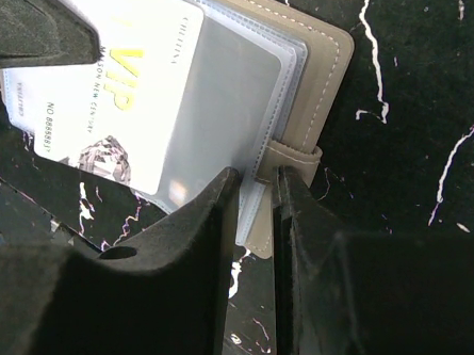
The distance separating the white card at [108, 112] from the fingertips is 0.069m.
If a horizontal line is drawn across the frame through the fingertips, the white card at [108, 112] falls above it.
